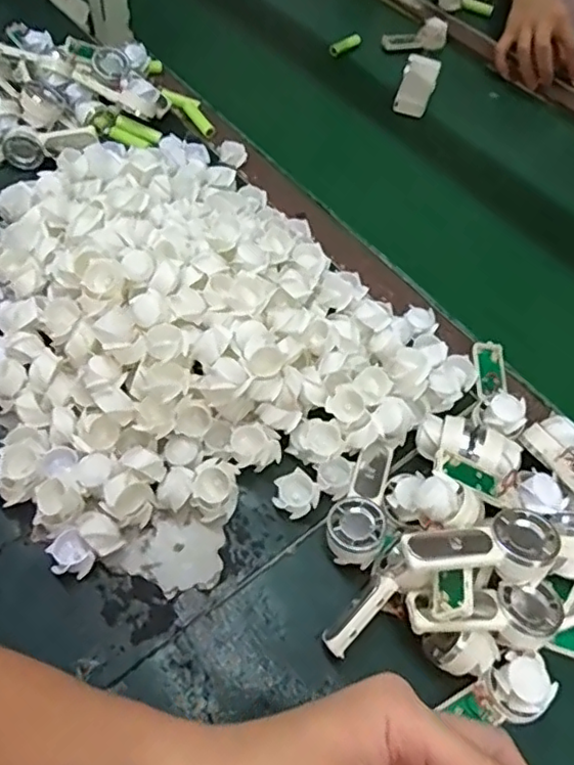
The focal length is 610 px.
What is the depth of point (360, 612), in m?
0.377
